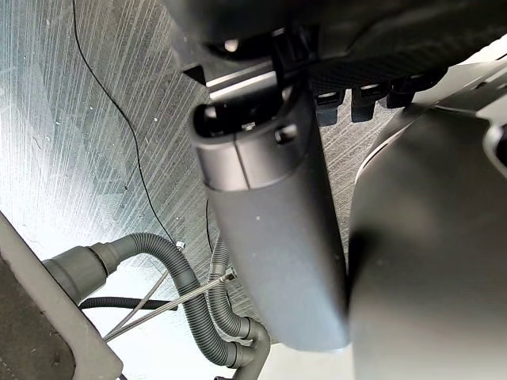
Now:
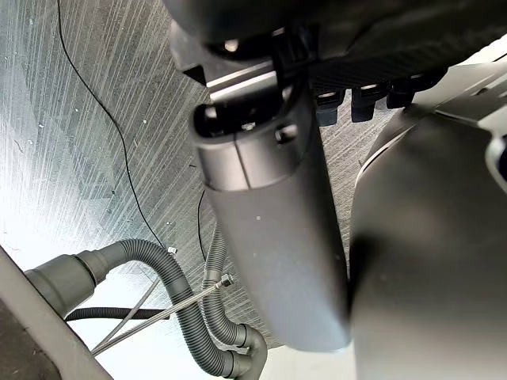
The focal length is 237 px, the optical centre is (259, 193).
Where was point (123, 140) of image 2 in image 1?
[135, 137]
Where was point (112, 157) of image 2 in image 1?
[125, 153]
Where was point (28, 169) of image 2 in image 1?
[46, 165]
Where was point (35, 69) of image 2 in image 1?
[52, 68]
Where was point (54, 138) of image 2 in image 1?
[70, 135]
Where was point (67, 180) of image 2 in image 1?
[82, 176]
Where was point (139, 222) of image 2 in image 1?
[150, 217]
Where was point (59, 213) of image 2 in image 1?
[74, 207]
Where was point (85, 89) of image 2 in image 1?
[99, 87]
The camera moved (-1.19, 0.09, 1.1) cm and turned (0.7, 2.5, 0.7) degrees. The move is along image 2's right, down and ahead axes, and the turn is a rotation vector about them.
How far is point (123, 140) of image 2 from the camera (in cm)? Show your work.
Same point in image 1: (135, 137)
Lens distortion: small
With the camera's turn undone = (135, 137) rotated by (-0.7, -2.5, -0.7) degrees = (121, 140)
Parallax in x = 121 − 123 = -2 px, too small to triangulate
Estimated depth ≈ 88.4 cm
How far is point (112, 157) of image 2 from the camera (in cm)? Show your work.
Same point in image 1: (125, 153)
Lens distortion: small
With the camera's turn undone = (125, 153) rotated by (-0.7, -2.5, -0.7) degrees = (111, 157)
Parallax in x = 111 − 112 = -1 px, too small to triangulate
Estimated depth ≈ 94.6 cm
